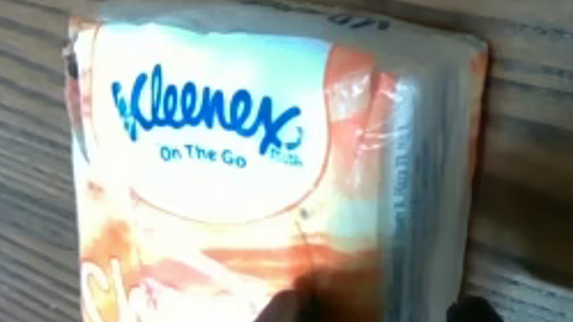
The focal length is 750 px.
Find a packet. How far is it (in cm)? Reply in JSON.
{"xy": [279, 116], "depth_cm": 8.8}
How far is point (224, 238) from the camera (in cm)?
9.5
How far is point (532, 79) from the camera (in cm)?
9.9
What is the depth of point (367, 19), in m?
0.10
